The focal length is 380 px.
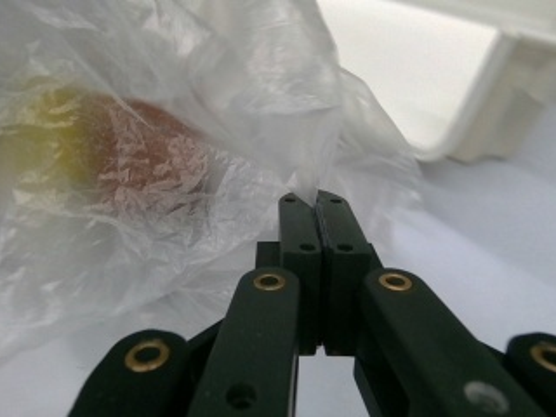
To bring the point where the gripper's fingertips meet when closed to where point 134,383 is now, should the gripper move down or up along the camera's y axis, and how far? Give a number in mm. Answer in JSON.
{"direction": "down", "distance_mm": 18}

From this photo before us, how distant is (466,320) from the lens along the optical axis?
6.18 inches

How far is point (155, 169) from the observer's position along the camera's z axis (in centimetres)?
18.1

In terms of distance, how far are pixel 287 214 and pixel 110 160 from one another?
0.402 ft

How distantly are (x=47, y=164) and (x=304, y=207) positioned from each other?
0.15 meters

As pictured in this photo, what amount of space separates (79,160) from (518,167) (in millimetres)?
229

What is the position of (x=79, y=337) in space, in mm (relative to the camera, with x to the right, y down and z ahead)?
(-87, 56, 164)

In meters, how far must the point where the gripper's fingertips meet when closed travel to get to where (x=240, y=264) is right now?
0.07

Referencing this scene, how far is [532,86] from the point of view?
0.493 feet

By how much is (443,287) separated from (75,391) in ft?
0.52

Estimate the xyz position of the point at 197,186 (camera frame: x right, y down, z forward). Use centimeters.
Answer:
(-3.8, -1.0, 17.7)

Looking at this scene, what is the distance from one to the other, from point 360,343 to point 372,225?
0.12 m

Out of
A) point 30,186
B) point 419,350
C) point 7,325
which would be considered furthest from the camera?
point 30,186

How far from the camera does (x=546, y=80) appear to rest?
146 mm

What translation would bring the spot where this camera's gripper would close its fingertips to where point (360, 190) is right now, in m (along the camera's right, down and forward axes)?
(0.033, -0.016, 0.078)

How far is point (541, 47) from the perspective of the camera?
138 mm

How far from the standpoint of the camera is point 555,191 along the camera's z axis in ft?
0.63

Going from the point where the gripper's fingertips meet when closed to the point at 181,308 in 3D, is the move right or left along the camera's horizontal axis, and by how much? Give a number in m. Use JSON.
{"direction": "left", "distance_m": 0.051}

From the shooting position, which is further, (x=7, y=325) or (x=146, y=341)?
(x=7, y=325)

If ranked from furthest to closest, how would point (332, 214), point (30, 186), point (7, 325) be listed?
1. point (30, 186)
2. point (7, 325)
3. point (332, 214)

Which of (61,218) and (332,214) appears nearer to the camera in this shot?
(332,214)

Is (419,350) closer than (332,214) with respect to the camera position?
Yes

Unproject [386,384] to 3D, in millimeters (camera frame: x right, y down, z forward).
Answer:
(19, 31, 67)

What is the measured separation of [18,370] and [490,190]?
9.25 inches

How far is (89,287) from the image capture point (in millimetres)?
166

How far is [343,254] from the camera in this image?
77 millimetres

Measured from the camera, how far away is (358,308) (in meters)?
0.08
